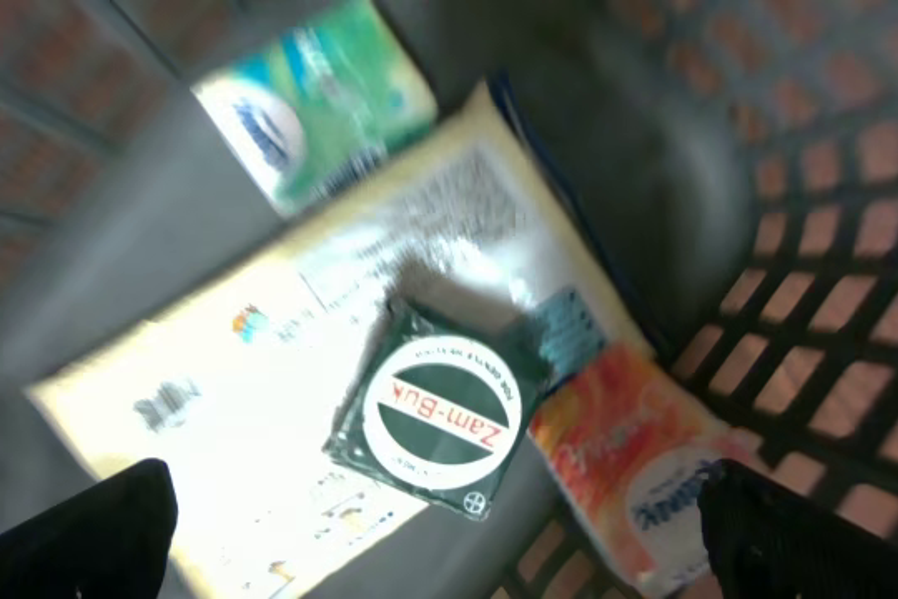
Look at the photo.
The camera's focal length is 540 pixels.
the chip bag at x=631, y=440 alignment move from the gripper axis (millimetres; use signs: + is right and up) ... (67, -50)
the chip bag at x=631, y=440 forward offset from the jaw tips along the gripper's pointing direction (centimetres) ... 7.2
